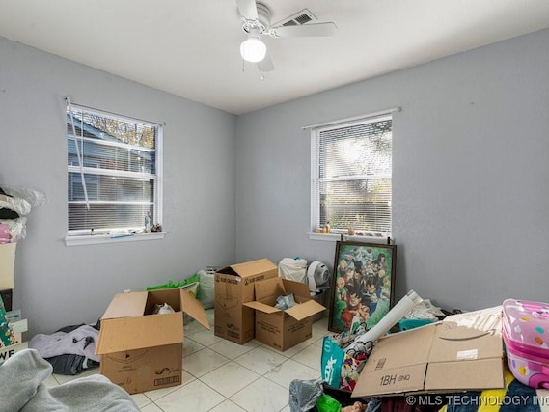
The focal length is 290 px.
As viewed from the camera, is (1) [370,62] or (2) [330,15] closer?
(2) [330,15]

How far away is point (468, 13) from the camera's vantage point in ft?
6.79

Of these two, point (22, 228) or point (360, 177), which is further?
point (360, 177)

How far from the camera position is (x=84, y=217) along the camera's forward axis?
3.00 meters

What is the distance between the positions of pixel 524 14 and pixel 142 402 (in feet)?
12.2

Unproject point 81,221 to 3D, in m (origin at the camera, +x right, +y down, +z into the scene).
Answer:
(-1.96, 0.16, 2.98)

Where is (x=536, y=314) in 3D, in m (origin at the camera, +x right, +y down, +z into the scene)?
(0.86, 0.35, 0.96)

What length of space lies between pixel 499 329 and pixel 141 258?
3242mm

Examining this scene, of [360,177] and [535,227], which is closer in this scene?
[535,227]

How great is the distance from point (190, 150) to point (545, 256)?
368 cm

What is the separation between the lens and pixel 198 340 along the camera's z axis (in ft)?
9.23

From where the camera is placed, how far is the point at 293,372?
226 cm

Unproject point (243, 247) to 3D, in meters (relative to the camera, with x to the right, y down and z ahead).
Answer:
(-0.45, 0.61, 4.32)

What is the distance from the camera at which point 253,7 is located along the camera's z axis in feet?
5.72

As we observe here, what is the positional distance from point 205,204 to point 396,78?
2.70 metres

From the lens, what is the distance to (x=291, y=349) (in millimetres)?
2623

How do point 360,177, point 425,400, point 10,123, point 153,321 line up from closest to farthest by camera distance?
point 425,400
point 153,321
point 10,123
point 360,177

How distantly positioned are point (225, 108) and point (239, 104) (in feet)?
0.92

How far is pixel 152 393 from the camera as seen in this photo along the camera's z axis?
2.00 meters

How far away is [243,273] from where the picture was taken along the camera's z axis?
9.17ft

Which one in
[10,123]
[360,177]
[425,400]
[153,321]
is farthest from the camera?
[360,177]

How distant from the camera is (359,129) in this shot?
3299 millimetres

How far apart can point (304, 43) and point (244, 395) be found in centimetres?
273
